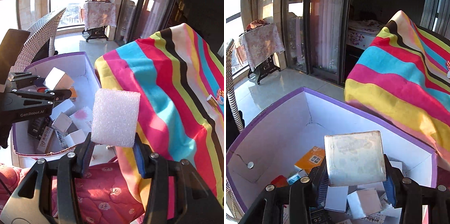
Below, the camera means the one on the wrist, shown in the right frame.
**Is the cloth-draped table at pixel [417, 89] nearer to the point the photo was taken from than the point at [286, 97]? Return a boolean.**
True

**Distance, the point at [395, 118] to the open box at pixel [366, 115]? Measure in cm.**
5.0

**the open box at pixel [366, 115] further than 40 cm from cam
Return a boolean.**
False

